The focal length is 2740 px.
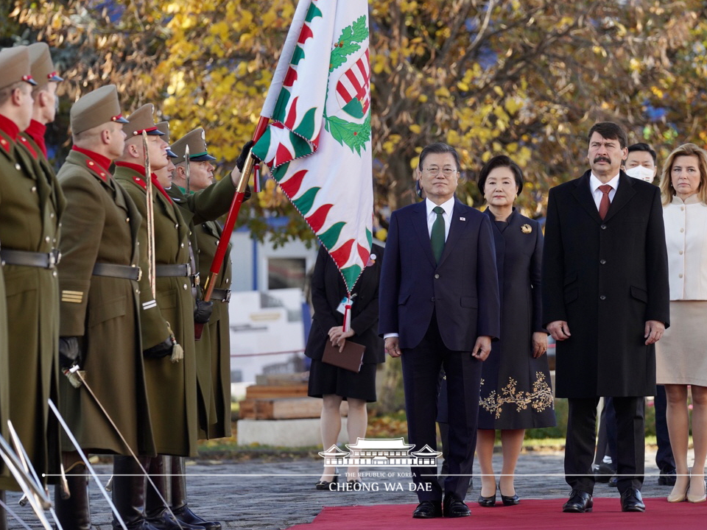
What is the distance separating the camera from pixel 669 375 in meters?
17.4

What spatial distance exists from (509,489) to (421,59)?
18851 mm

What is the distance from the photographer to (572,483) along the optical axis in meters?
16.0

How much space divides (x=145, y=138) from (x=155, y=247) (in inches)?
24.6

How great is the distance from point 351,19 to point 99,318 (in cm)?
435

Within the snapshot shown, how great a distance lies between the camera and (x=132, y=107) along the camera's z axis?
3509 cm

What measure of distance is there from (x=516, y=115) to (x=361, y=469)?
12.2m

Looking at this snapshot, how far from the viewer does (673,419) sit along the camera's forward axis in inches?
678

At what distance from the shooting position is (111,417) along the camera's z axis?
45.8 feet

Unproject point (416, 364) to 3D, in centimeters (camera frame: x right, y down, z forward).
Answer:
(37, 58, 1608)

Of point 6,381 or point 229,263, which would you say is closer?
point 6,381

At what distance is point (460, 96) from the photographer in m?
34.5

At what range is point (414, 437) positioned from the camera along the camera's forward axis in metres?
16.2

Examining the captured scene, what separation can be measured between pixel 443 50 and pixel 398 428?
4.87 meters

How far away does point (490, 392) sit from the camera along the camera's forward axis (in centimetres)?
1774

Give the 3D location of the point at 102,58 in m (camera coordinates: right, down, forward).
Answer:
(-3.27, -2.70, 35.79)

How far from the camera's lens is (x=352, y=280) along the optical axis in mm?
17407

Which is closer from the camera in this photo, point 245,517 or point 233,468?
point 245,517

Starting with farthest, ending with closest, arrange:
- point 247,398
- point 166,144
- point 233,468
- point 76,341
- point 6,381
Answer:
point 247,398 → point 233,468 → point 166,144 → point 76,341 → point 6,381

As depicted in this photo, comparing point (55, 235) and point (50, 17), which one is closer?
point (55, 235)

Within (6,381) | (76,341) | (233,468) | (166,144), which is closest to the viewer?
(6,381)

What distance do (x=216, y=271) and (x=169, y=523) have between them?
2.14 m

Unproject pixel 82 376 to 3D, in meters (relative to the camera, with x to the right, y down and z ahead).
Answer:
(-1.37, 0.56, 13.87)
